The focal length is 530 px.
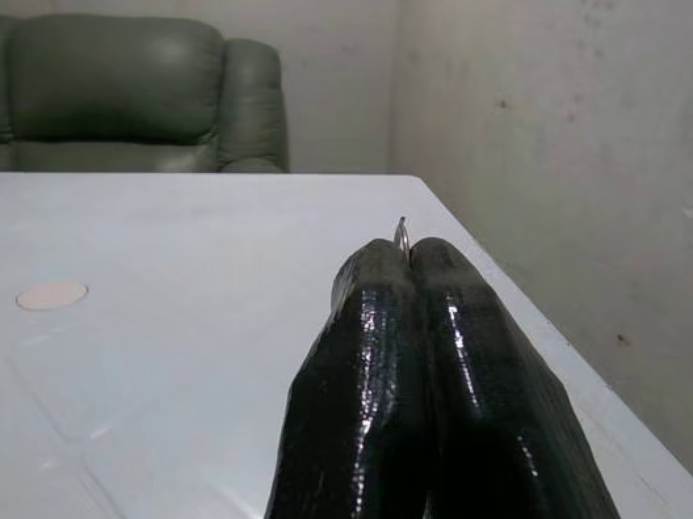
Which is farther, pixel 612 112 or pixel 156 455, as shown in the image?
pixel 612 112

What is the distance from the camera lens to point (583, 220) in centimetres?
63.6

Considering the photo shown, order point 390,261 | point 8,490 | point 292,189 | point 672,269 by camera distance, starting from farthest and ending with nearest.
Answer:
point 292,189
point 672,269
point 8,490
point 390,261

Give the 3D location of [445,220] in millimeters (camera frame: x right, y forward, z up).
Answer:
(128, 695, 52)

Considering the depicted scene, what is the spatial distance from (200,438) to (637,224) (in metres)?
0.46

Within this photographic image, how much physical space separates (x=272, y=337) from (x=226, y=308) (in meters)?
0.06

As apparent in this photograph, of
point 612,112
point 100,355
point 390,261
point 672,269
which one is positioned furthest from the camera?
point 612,112

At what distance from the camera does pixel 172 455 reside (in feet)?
0.96

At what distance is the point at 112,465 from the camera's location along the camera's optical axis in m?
0.28

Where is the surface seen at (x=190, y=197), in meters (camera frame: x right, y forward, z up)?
(-0.230, 0.791, 0.093)

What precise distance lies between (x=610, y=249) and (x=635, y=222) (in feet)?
0.17

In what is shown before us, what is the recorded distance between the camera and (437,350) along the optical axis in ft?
0.22

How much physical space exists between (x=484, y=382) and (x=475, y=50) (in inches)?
39.47

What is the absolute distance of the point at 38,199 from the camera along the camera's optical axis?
2.560 ft

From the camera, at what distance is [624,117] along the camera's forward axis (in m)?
0.56

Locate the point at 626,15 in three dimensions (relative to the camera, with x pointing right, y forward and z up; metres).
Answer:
(0.297, 0.549, 0.260)

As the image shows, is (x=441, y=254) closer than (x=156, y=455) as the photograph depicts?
Yes

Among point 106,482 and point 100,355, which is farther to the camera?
point 100,355

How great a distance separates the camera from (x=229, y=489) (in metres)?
0.27

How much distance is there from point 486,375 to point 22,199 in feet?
2.86

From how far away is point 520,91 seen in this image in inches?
30.97

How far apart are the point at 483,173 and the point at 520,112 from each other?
153mm

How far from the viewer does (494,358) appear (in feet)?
0.21
